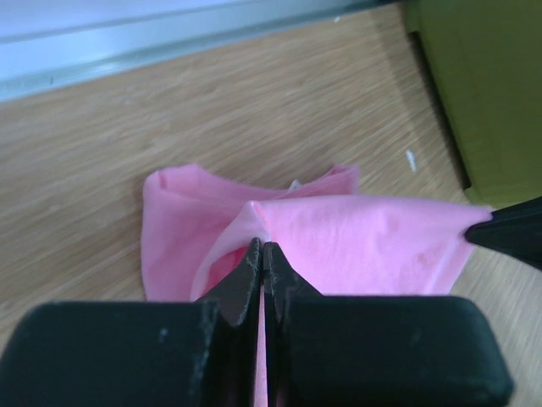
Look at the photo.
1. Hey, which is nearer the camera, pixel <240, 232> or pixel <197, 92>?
pixel <240, 232>
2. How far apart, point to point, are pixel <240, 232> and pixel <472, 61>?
39.8 cm
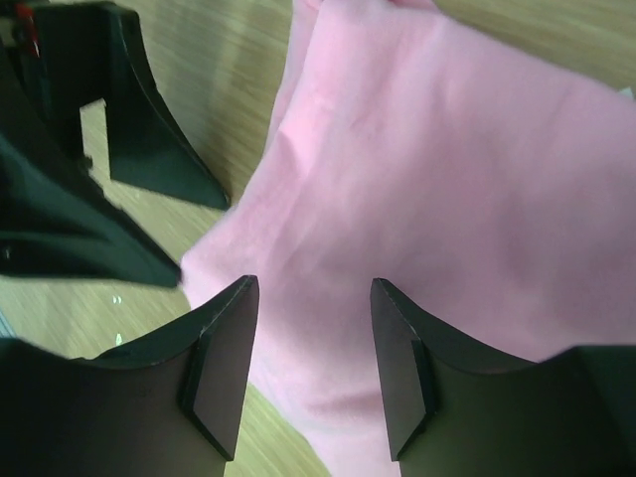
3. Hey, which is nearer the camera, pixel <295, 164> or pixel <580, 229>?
pixel <580, 229>
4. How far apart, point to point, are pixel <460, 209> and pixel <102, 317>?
38.1 cm
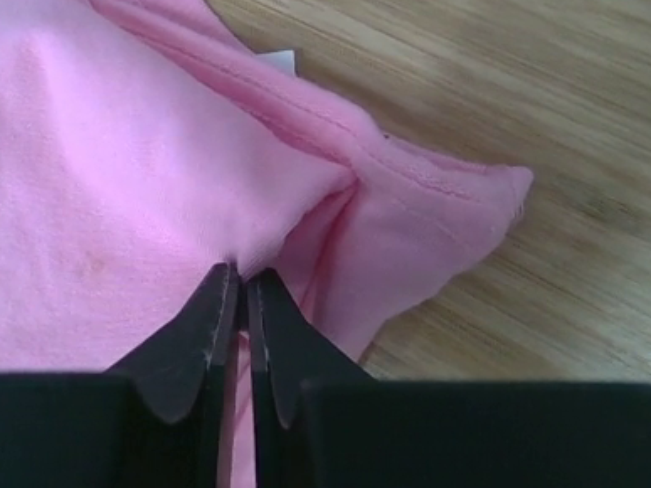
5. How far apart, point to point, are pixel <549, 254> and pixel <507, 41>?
4.8 cm
